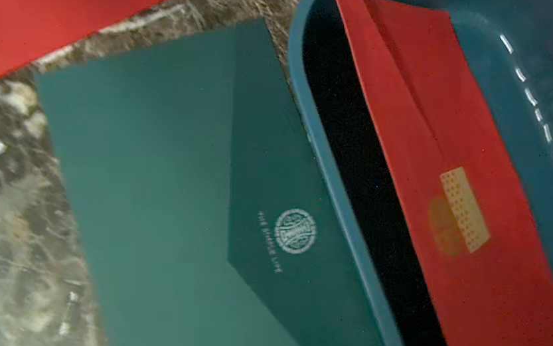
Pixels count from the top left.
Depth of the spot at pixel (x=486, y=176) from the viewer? 22.2 centimeters
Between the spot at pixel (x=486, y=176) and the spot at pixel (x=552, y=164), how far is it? 6.0 centimeters
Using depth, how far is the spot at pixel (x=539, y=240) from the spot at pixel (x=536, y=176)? 3.5 centimeters
